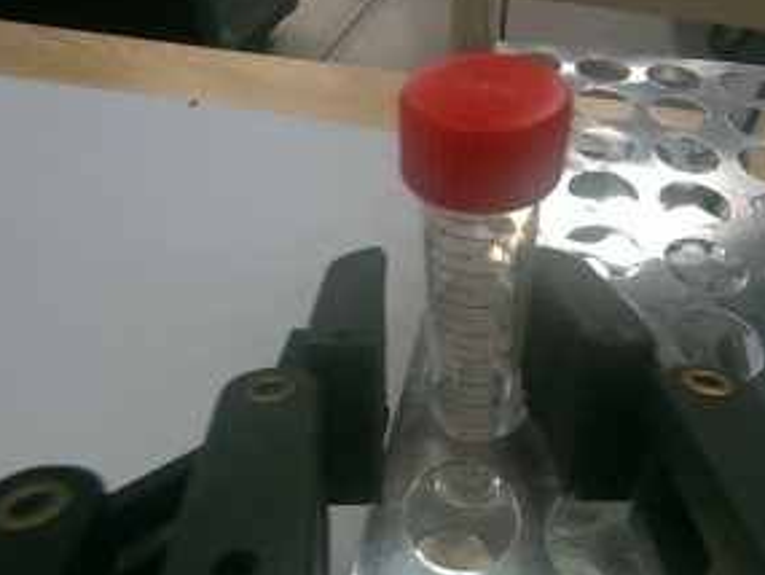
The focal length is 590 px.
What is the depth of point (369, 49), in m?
1.863
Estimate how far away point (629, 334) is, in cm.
7.5
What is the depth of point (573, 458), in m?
0.080
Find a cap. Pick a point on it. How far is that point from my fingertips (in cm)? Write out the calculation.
Where the fingertips would meet: pixel (459, 337), depth ≈ 11.2 cm
Cap: pixel (487, 103), depth ≈ 5.8 cm
Ahead = object depth − fingertip depth = 5.8 − 11.2 = -5.4 cm
Right of the fingertips ≈ -0.1 cm
Down from the fingertips ≈ -2.6 cm
Distance = √(ahead² + right² + down²) = √((-5.4)² + (-0.1)² + (-2.6)²) = 6.0 cm
